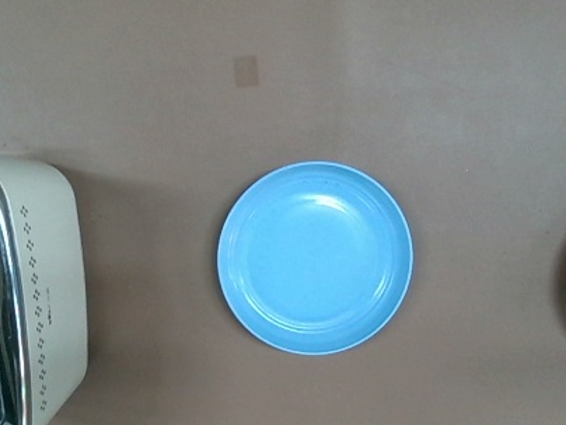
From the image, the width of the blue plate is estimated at eight inches.
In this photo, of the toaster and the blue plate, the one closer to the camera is the toaster.
